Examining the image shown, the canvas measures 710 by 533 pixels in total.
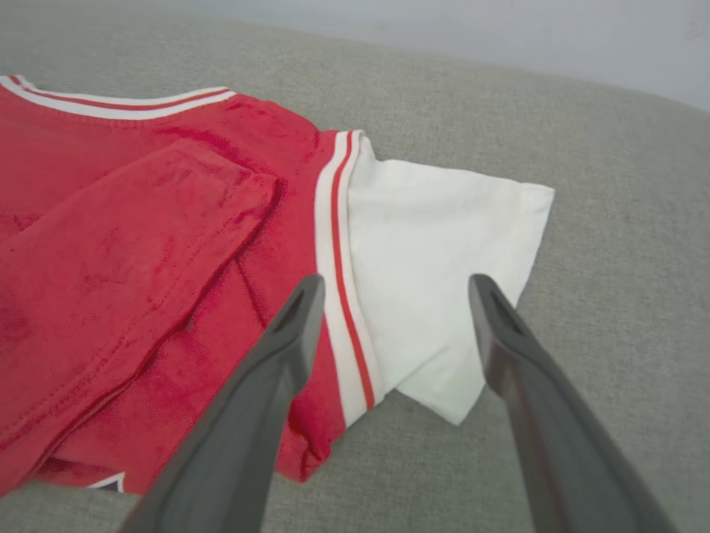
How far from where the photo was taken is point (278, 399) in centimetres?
7.5

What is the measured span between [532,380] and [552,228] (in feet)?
0.500

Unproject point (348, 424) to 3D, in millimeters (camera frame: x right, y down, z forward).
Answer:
(-3, 67, 155)

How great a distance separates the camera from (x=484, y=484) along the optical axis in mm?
145

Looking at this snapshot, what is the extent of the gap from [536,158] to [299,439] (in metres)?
0.207

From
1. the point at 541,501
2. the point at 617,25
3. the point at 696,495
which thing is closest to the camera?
the point at 541,501

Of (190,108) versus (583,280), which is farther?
(190,108)

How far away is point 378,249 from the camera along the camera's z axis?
0.618 ft

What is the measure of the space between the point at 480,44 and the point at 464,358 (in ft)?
1.382

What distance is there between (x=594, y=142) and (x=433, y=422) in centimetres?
21.3

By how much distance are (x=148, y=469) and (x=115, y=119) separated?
0.193 m

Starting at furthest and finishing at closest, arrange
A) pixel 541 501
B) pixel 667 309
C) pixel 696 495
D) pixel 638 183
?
pixel 638 183
pixel 667 309
pixel 696 495
pixel 541 501

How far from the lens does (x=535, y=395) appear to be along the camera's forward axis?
0.221 ft

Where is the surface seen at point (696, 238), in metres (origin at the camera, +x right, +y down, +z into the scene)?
(0.207, -0.017, 0.195)

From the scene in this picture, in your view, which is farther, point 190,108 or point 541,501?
point 190,108

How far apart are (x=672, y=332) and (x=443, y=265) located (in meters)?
0.125

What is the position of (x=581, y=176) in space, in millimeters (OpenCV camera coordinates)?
(142, -57, 213)

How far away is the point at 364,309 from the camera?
177 millimetres

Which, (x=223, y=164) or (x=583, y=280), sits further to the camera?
(x=223, y=164)

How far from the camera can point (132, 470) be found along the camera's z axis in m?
0.146

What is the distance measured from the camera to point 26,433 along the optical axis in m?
0.147

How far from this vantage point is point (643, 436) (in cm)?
15.0

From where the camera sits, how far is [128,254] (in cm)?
18.5
